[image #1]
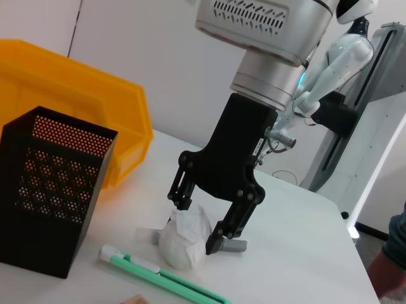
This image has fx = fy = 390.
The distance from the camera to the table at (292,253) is 48 cm.
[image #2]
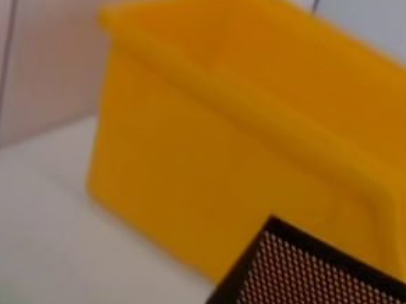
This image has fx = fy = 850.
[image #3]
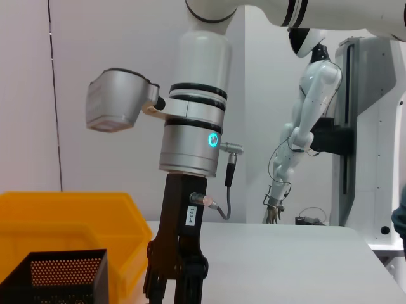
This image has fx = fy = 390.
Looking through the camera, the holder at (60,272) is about 36 cm away.
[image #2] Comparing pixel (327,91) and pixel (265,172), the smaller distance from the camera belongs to pixel (265,172).
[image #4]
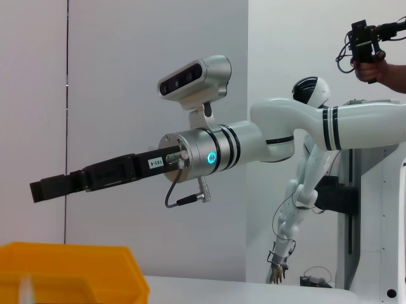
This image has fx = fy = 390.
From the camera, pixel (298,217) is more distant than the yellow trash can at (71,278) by 145 cm.
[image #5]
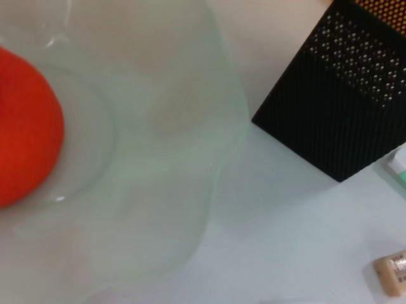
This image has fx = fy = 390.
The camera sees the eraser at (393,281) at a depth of 22 cm.
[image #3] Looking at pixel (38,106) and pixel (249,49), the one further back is pixel (249,49).
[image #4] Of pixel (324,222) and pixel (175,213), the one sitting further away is pixel (324,222).
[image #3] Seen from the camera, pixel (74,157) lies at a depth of 83 cm.
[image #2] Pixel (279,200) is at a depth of 42 cm.
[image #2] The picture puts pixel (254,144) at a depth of 42 cm.
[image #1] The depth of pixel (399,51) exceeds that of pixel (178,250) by 144 cm.
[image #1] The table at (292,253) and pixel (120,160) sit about 24 cm from each other.
